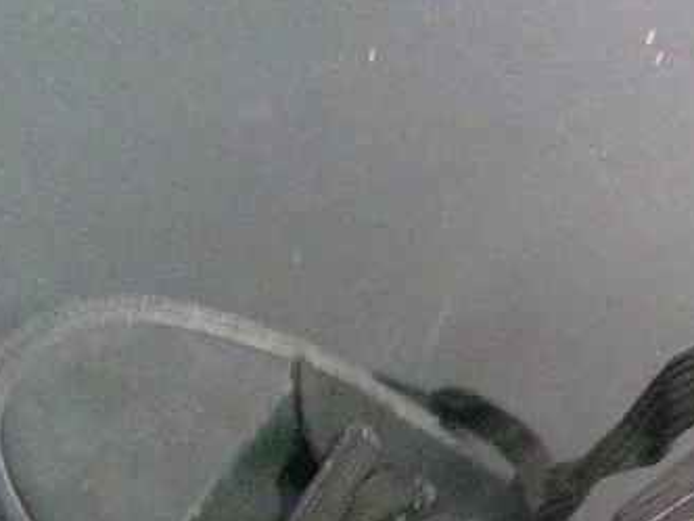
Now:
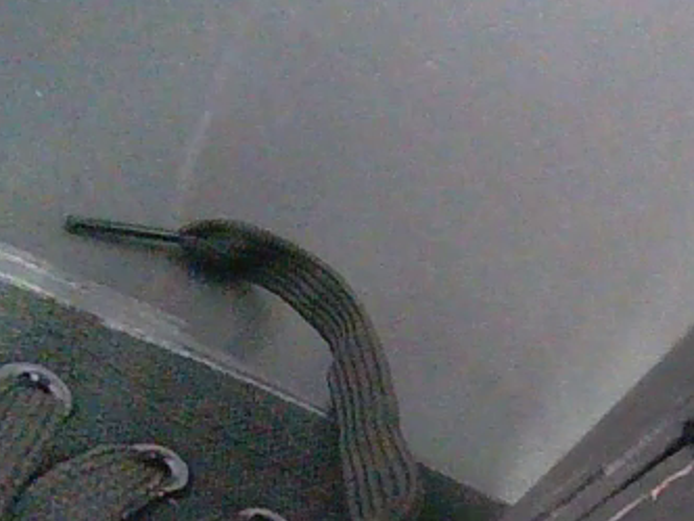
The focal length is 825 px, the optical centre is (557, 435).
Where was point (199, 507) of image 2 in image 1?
[442, 513]
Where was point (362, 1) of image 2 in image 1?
[551, 234]
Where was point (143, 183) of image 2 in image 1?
[408, 343]
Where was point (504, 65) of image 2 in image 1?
[647, 276]
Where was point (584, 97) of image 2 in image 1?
out of view
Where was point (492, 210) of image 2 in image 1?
[631, 373]
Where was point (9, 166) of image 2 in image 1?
[337, 330]
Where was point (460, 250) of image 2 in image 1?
[607, 399]
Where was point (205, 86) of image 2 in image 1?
[449, 287]
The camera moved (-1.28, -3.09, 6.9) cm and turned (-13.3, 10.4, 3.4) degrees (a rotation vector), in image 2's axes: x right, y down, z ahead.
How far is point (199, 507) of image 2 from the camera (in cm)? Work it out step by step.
Match in image 1: (442, 513)
Lens distortion: small
Without the rotation = (442, 513) rotated by (13.3, -10.4, -3.4) degrees = (281, 331)
Disparity in y = 331 − 507 = -176 px
Pixels from centre = 331 − 435 = -104 px
Depth = (focal length × move down − pixels from centre × move ahead) ÷ disparity = (825 × (-3.09) − (-104) × 6.9) ÷ (-176) = (-2549.25 − (-717.6)) ÷ (-176) = -1831.65 ÷ (-176) = 10.4 cm
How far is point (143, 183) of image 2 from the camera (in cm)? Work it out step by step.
Match in image 1: (408, 343)
Lens distortion: small
Without the rotation = (408, 343) rotated by (13.3, -10.4, -3.4) degrees = (220, 144)
Disparity in x = 220 − 143 = 77 px
Pixels from centre = 220 − 557 = -337 px
Depth = (focal length × move right − pixels from centre × move ahead) ÷ disparity = (825 × (-1.28) − (-337) × 6.9) ÷ 77 = (-1056 − (-2325.3)) ÷ 77 = 1269.3 ÷ 77 = 16.5 cm
